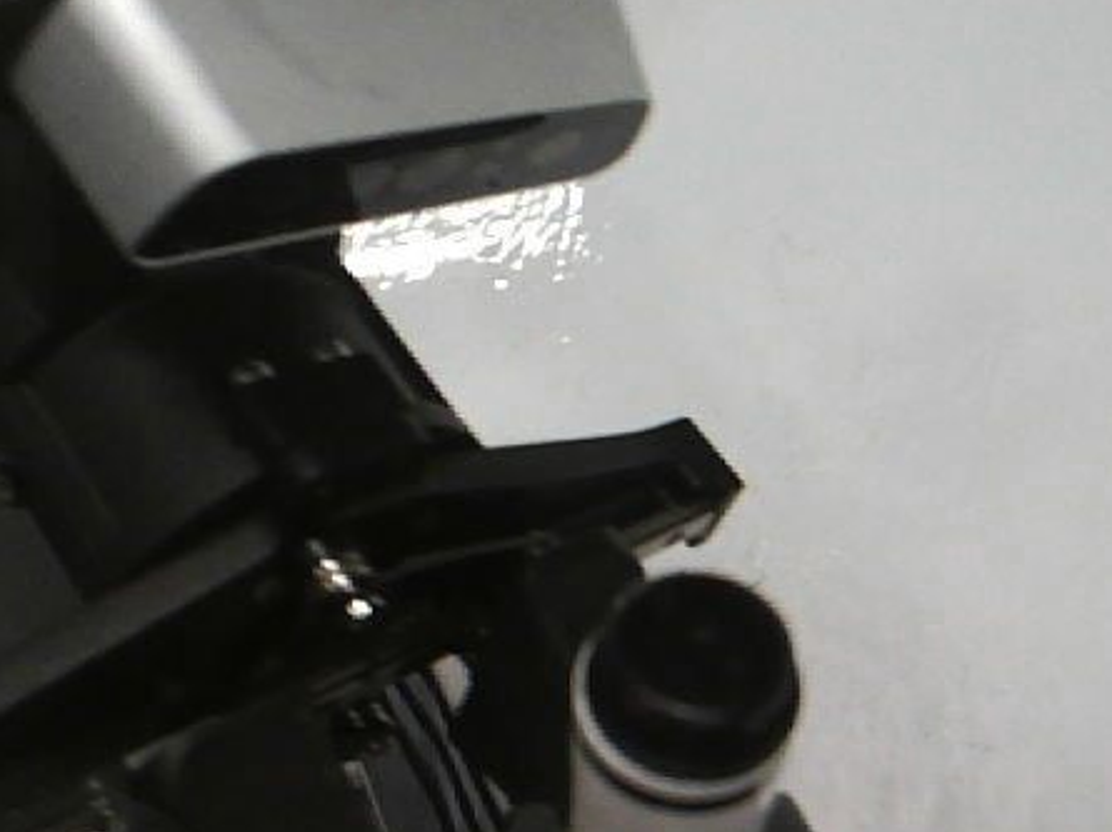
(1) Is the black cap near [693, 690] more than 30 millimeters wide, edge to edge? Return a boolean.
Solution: false
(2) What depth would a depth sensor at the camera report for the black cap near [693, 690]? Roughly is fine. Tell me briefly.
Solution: Looks like 82 millimeters.
